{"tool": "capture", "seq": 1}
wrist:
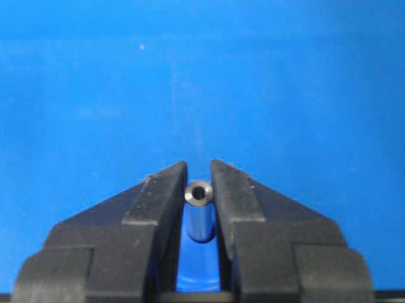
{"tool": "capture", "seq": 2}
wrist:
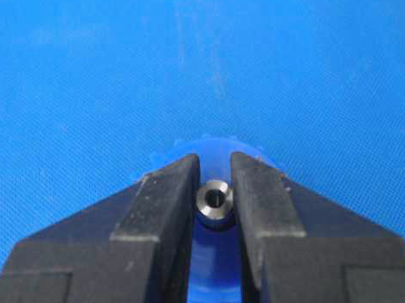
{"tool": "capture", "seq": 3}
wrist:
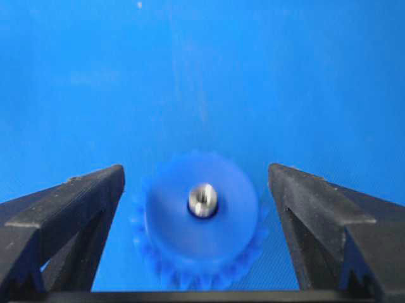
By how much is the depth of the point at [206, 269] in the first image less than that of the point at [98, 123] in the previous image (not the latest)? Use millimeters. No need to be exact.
42 mm
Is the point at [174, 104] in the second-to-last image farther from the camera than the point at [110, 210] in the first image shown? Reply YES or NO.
YES
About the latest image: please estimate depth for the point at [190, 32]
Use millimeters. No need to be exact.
266 mm
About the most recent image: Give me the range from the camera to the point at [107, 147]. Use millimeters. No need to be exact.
231 mm
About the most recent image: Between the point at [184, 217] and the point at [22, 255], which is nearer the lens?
The point at [22, 255]
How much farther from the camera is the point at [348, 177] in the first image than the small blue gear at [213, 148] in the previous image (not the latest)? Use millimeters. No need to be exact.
85 mm
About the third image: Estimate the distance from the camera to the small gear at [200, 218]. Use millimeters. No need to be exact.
174 mm
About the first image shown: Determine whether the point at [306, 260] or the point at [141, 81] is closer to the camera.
The point at [306, 260]
